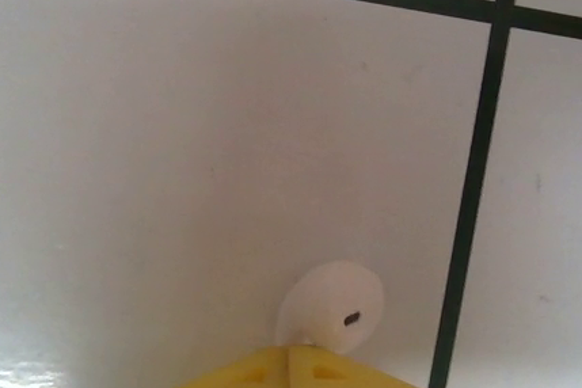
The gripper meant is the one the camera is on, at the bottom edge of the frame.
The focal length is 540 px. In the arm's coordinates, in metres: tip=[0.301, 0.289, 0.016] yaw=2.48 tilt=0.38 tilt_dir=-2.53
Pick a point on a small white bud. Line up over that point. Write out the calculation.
Small white bud: pixel (330, 305)
Spot straight below the gripper: (284, 358)
Gap right in the picture ≈ 0.008 m
Gap up in the picture ≈ 0.010 m
Picture right, in the arm's axes = (cos(yaw), sin(yaw)) = (cos(2.48), sin(2.48)) = (-0.789, 0.614)
Picture up, in the arm's axes = (-sin(yaw), cos(yaw)) = (-0.614, -0.789)
Move = gap right × picture right + gap up × picture up = 0.008 × (-0.789, 0.614) + 0.010 × (-0.614, -0.789) = (-0.012, -0.003) m
Target = tip + move = (0.301, 0.289) + (-0.012, -0.003) = (0.289, 0.286) m
Length of the move = √((-0.012)² + (-0.003)²) = 0.012 m
Already lined up (within 0.02 m)? 0.012 < 0.02, so yes
